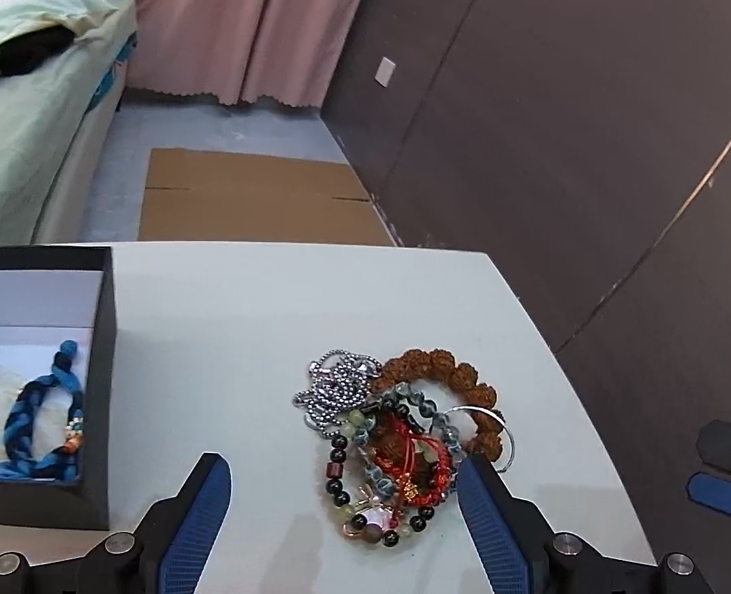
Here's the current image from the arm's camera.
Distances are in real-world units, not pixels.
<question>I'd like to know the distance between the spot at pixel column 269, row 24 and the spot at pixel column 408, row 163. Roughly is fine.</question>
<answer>Approx. 760mm.</answer>
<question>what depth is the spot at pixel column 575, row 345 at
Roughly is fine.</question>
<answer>Approx. 665mm.</answer>
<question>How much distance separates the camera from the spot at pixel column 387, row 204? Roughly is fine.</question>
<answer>Approx. 1226mm.</answer>
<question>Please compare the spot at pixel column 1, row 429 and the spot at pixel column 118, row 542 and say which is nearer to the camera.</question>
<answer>The spot at pixel column 118, row 542.</answer>
